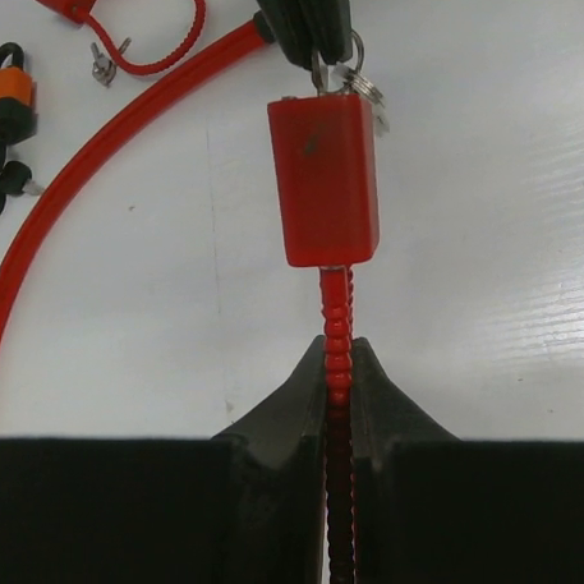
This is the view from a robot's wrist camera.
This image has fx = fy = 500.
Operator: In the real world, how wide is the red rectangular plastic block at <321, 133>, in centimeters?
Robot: 1.8 centimeters.
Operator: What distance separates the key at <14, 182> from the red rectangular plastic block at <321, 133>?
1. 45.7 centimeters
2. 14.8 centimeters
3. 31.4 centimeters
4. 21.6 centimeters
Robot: 3
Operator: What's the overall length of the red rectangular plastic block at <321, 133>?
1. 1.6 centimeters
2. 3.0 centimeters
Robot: 2
